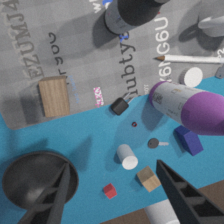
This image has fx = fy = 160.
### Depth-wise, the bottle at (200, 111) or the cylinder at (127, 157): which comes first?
Of the bottle at (200, 111) and the cylinder at (127, 157), the camera is closer to the bottle.

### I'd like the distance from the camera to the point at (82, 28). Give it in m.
Seen from the camera, the point at (82, 28) lies at a depth of 0.262 m.

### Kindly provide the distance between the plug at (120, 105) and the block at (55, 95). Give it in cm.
The vector from the plug at (120, 105) to the block at (55, 95) has a length of 12.0 cm.

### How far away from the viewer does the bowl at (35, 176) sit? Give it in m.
The bowl at (35, 176) lies at roughly 0.327 m from the camera.

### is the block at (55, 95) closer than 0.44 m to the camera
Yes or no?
Yes.

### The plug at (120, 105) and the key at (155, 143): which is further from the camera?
Between the plug at (120, 105) and the key at (155, 143), the one lying at greater depth is the key.

